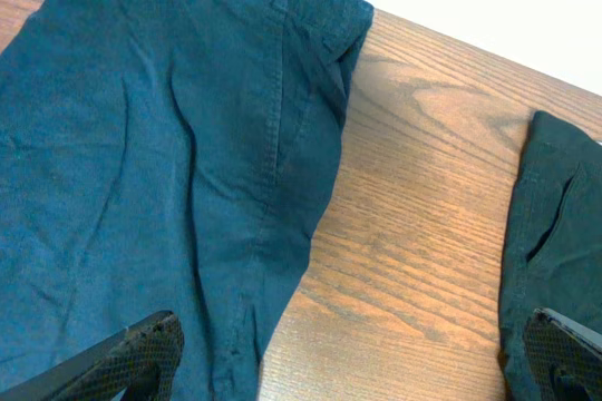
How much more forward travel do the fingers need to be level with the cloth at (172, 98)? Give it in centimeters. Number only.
20.1
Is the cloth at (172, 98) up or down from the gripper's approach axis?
up
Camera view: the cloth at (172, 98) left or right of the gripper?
left
